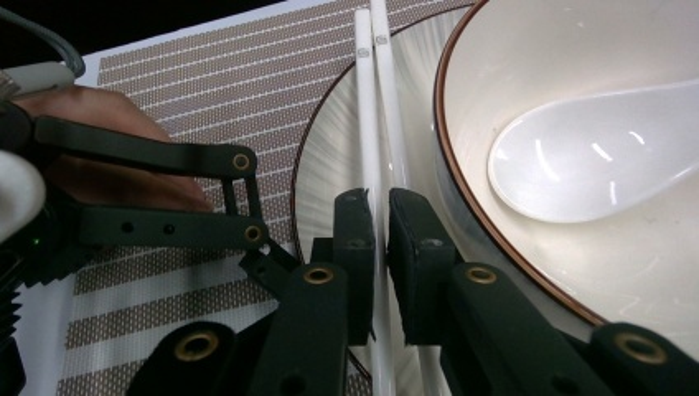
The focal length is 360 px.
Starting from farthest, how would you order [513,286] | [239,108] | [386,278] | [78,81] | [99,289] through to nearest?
1. [78,81]
2. [239,108]
3. [99,289]
4. [386,278]
5. [513,286]

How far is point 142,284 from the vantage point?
0.514 feet

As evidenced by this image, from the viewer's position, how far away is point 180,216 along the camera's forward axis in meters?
0.100

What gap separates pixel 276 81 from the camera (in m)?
0.199

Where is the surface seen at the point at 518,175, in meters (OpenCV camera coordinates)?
(0.060, -0.008, 0.126)

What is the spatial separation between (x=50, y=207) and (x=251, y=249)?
0.173 feet

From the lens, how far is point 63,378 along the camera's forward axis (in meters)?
0.144

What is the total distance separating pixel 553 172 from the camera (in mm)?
121

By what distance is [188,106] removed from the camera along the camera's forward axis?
0.657ft

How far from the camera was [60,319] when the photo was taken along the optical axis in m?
0.156

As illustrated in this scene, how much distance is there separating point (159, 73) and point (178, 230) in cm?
15.7

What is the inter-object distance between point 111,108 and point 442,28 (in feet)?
0.466

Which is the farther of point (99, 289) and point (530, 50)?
point (99, 289)

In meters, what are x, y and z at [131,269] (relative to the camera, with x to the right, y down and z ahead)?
(-0.098, 0.032, 0.161)

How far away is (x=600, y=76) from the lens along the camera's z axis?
4.91 inches

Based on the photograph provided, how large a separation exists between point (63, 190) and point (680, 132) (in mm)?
173

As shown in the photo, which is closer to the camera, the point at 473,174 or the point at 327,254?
the point at 327,254

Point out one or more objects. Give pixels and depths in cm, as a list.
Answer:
- white spoon (594,162): 11.5 cm
- white plate (330,155): 14.6 cm
- brown-rimmed bowl (577,248): 12.6 cm
